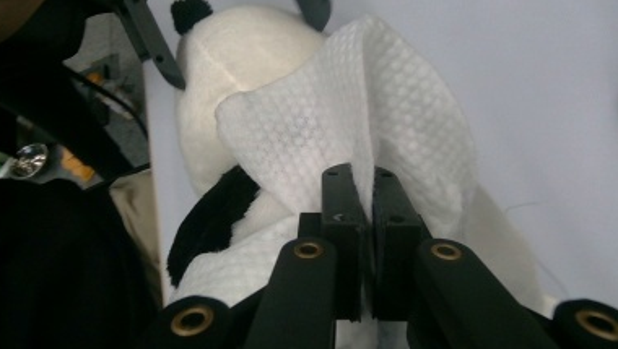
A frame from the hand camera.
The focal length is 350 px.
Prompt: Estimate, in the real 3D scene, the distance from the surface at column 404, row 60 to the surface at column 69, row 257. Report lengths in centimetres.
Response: 35.6 centimetres

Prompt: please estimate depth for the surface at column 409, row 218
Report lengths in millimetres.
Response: 77 millimetres

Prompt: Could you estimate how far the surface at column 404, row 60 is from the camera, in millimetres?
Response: 121 millimetres

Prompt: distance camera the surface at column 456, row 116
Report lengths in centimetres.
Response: 12.1 centimetres

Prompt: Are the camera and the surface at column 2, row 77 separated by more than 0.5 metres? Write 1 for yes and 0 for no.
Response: 0

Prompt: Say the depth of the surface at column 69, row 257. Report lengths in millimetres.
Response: 337 millimetres

